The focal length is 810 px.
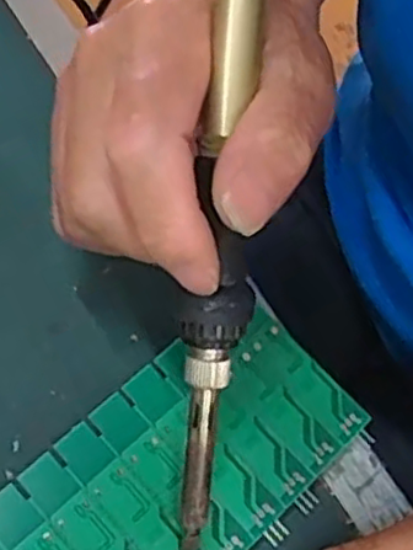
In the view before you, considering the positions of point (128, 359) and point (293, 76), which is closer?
point (293, 76)

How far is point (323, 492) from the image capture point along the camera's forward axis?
264mm

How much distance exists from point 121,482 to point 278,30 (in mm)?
143

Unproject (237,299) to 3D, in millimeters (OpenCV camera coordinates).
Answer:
(8, 7, 217)

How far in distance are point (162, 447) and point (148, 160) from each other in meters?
0.104

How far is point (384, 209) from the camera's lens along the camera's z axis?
36.9 cm

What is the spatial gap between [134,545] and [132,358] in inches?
2.52

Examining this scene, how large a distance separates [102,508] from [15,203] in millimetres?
125

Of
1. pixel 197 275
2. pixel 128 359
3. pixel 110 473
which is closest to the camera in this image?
pixel 197 275

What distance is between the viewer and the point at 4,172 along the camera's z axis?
319 mm

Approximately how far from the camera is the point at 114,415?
25.8cm

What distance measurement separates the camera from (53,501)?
0.802 ft

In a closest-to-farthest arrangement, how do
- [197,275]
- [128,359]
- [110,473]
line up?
[197,275], [110,473], [128,359]

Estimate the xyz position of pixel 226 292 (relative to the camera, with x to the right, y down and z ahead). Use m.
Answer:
(0.005, 0.005, 0.216)

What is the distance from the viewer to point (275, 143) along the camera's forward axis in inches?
7.94

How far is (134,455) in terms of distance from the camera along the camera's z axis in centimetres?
25.4

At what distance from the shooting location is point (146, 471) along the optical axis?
9.95 inches

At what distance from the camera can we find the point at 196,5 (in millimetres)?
213

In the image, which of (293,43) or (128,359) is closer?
(293,43)

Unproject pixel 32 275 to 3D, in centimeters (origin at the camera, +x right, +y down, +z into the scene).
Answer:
(-6.4, 0.0, 29.6)

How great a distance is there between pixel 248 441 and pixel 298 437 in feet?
0.053

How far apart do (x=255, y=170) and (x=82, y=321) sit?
0.375ft

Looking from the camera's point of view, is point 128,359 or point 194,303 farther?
point 128,359
